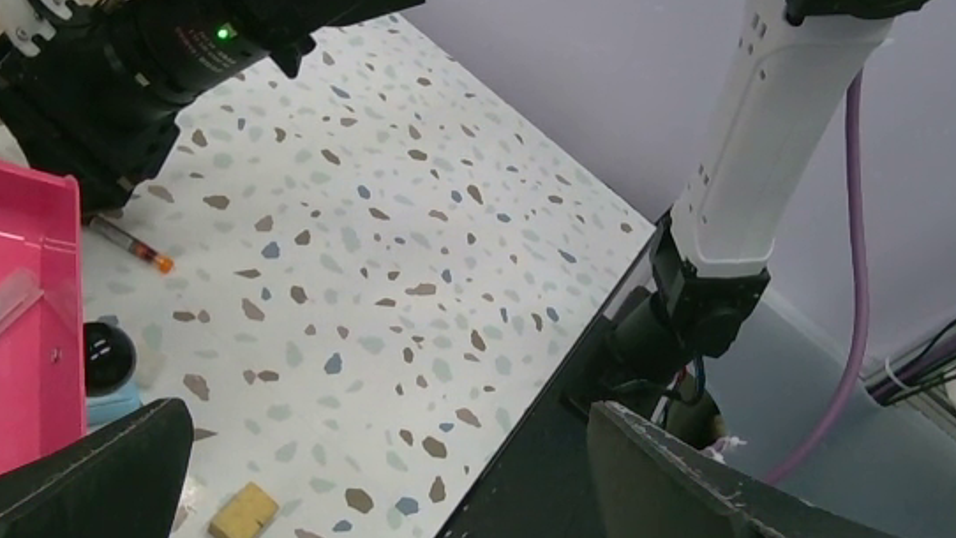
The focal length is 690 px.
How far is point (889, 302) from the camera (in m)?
0.748
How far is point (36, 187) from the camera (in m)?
0.296
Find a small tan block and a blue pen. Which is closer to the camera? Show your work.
Small tan block: pixel (251, 507), depth ≈ 37.4 cm
Blue pen: pixel (16, 293), depth ≈ 28.2 cm
Compare the depths: 28.2 < 37.4
Answer: blue pen
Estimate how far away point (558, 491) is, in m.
0.485
